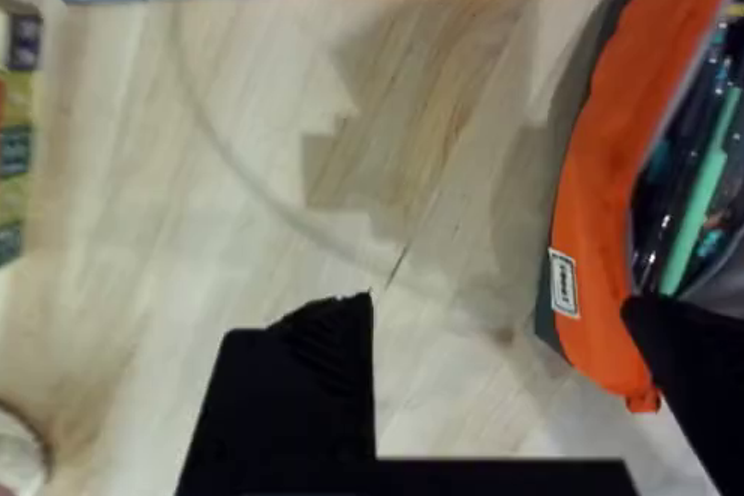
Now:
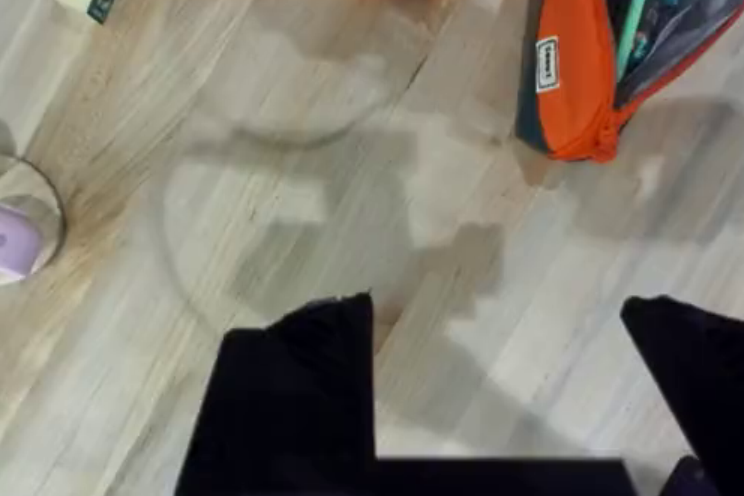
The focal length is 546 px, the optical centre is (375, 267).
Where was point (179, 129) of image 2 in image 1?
[133, 354]
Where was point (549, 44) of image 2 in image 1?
[565, 263]
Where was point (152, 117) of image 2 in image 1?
[101, 345]
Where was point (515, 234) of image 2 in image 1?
[536, 427]
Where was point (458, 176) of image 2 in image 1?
[461, 373]
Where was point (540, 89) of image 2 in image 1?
[557, 307]
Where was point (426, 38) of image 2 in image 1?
[405, 223]
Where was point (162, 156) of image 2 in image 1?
[123, 381]
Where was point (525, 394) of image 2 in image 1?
out of view
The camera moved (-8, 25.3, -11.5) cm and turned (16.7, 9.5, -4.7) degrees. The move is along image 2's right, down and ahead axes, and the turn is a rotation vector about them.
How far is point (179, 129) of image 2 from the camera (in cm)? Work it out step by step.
Match in image 1: (133, 354)
Lens distortion: small
Without the rotation = (133, 354) rotated by (-16.7, -9.5, 4.7) degrees = (-32, 520)
Shift in y = 520 - 129 = 391 px
Pixels from centre = 520 - 267 = 253 px
Depth = (focal length · move down - pixels from centre · move ahead) / shift = (546 · 25.3 - 253 · (-11.5)) / 391 = (13813.8 - (-2909.5)) / 391 = 16723.3 / 391 = 42.8 cm
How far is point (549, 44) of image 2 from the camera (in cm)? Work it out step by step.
Match in image 1: (565, 263)
Lens distortion: small
Without the rotation = (565, 263) rotated by (-16.7, -9.5, 4.7) degrees = (467, 436)
Shift in y = 436 - 44 = 392 px
Pixels from centre = 436 - 267 = 169 px
Depth = (focal length · move down - pixels from centre · move ahead) / shift = (546 · 25.3 - 169 · (-11.5)) / 392 = (13813.8 - (-1943.5)) / 392 = 15757.3 / 392 = 40.2 cm
